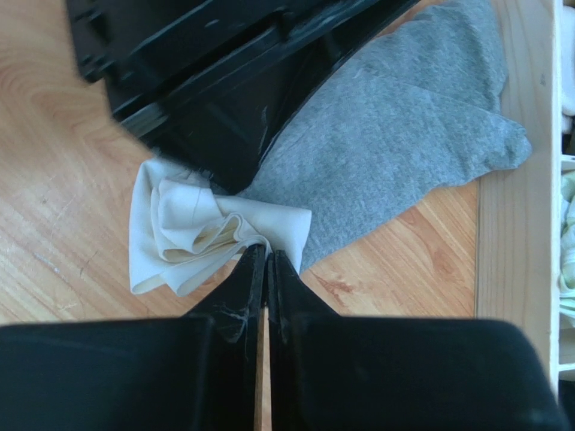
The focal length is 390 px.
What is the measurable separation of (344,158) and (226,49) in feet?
0.385

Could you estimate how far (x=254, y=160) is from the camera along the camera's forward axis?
155 mm

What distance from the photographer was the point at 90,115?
17.2 centimetres

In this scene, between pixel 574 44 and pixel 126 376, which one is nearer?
pixel 126 376

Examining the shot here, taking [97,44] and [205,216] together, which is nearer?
[97,44]

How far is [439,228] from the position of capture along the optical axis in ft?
0.794

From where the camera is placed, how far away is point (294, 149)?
19.2cm

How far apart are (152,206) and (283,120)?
0.064 meters

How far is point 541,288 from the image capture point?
0.210 metres

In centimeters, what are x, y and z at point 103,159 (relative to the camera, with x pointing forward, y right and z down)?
(17.4, -8.5, -2.6)

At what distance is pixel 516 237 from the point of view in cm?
22.5

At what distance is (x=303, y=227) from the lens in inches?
6.32

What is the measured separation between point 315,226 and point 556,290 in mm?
131

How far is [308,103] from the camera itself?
0.632 feet

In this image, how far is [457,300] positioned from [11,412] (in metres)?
0.256

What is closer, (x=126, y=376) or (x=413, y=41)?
(x=126, y=376)

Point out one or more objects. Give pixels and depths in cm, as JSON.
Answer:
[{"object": "crumpled white waistband", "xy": [189, 225], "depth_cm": 15.3}]

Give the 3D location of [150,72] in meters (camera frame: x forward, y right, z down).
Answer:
(0.084, -0.031, -0.032)
